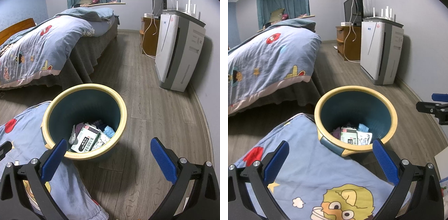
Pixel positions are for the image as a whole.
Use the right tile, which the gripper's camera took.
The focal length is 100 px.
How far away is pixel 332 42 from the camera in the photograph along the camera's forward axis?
239.6 centimetres

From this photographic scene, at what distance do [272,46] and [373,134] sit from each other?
60.0cm

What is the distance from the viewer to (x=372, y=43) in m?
0.725

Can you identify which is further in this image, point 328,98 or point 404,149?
point 404,149

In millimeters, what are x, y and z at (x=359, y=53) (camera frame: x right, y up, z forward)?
(301, 767, 1253)

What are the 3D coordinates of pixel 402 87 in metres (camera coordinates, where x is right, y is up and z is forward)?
(0.625, 0.220, 0.846)

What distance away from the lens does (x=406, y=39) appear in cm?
60.5

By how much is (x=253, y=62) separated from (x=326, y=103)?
16.19 inches

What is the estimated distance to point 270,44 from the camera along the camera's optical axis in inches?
12.48

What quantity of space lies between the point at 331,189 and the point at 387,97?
0.772 meters

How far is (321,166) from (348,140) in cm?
20.7

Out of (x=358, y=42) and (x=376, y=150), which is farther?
(x=358, y=42)

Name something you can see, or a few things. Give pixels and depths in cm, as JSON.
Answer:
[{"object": "round bin", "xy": [393, 118], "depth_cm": 29.3}, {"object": "wooden cabinet", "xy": [348, 42], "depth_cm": 112.4}, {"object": "white air purifier", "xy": [380, 52], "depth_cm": 67.8}, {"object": "blue cartoon quilt", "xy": [255, 64], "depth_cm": 33.6}]

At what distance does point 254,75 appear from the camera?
0.355 m

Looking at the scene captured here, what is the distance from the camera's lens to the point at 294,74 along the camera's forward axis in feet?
1.023

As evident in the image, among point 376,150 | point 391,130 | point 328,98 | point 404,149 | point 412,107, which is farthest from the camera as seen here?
point 412,107

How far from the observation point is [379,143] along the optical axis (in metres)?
0.092

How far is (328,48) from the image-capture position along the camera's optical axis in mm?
1944
